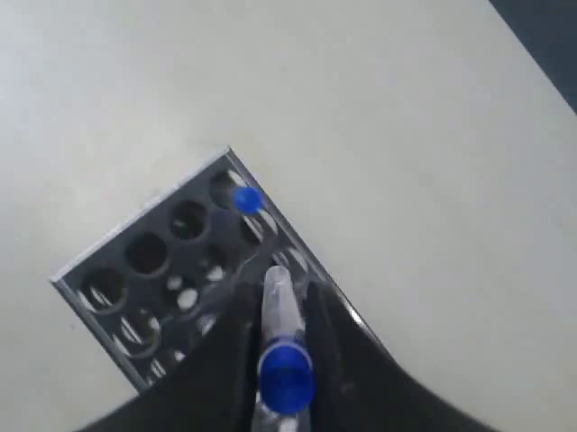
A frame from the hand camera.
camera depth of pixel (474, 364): 350mm.
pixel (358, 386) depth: 71mm.
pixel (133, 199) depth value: 308mm.
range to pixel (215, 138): 329mm.
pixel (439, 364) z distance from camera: 343mm.
